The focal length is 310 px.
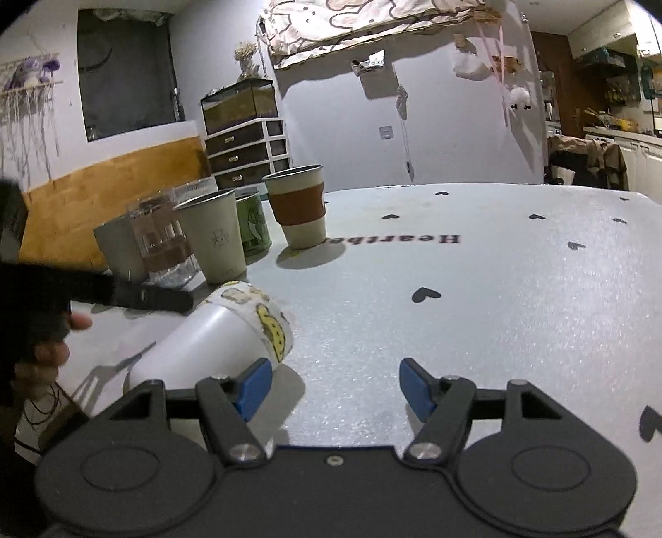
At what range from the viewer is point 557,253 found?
0.268 m

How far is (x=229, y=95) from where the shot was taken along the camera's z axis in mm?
1108

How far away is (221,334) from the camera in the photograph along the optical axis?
13.0cm

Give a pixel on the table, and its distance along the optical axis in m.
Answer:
(476, 298), 0.231 m

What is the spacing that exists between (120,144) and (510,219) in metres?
1.485

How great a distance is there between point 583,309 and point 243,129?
1296 millimetres

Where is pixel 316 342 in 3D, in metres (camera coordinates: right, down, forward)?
(-0.016, 0.040, 0.222)

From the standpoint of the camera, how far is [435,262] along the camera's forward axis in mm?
304

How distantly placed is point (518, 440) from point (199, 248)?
0.351 m

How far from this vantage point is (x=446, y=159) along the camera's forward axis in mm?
1116

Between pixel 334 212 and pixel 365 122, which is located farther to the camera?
pixel 365 122

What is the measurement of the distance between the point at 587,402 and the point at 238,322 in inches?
7.47

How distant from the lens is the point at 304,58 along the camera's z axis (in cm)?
104.0

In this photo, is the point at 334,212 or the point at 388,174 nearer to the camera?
the point at 334,212

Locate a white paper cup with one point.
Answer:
(215,335)

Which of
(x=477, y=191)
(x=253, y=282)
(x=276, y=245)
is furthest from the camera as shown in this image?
(x=477, y=191)

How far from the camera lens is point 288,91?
117.6 cm

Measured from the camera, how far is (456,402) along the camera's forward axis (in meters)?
0.076

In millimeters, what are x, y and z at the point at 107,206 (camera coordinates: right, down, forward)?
(-978, -343, 1006)
